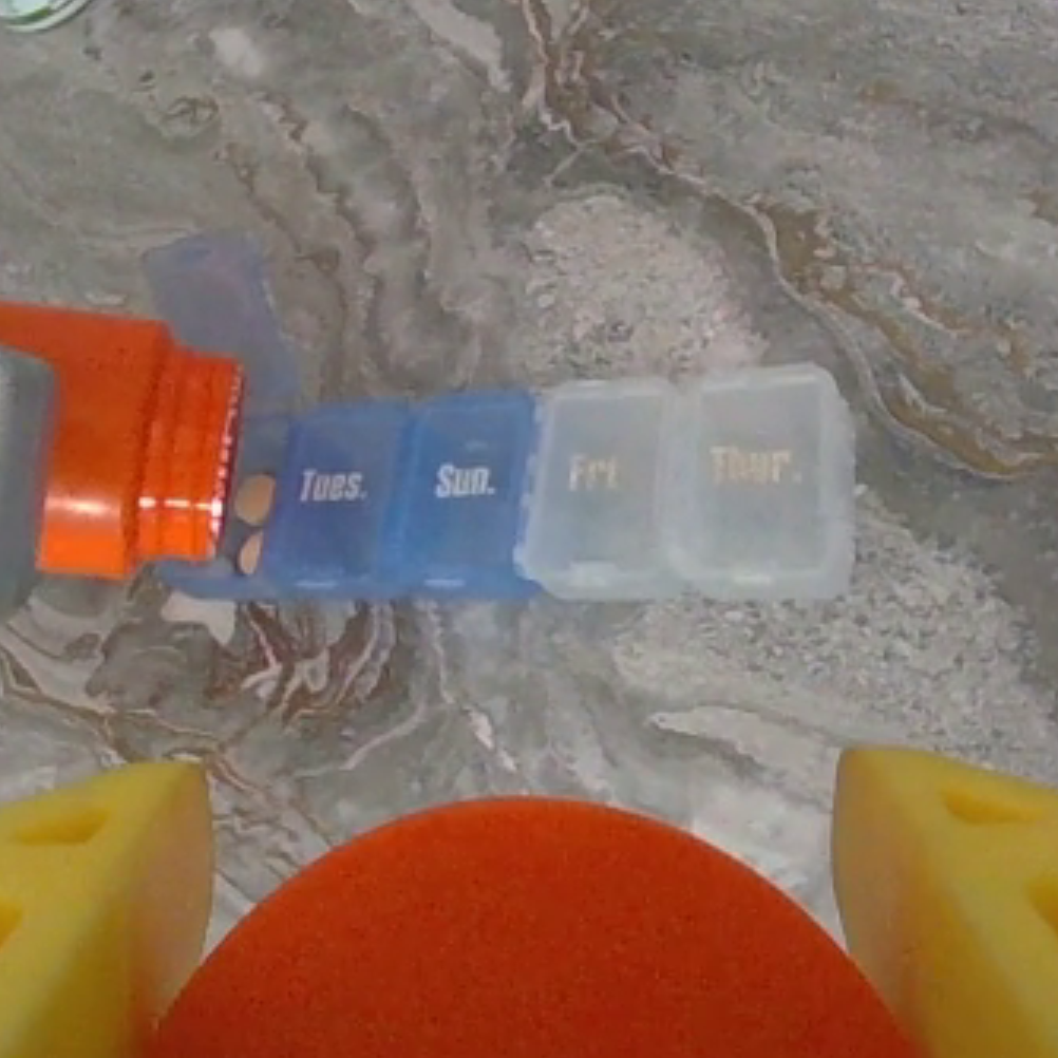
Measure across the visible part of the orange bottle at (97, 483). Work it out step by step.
Actual span ~ 5.0 cm
Edges: (87, 578), (117, 313)
Span in the image = sqrt((117 - 87)**2 + (578 - 313)**2) = 267 px
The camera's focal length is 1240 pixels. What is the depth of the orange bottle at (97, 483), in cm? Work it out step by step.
Distance from the camera = focal length * actual span / span in the image = 1240 * 5.0 / 267 = 23.2 cm
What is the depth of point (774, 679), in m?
0.22
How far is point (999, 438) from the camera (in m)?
0.23
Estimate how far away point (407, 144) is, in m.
0.33
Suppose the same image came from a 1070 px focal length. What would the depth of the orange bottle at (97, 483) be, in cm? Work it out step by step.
Distance from the camera = focal length * actual span / span in the image = 1070 * 5.0 / 267 = 20.0 cm
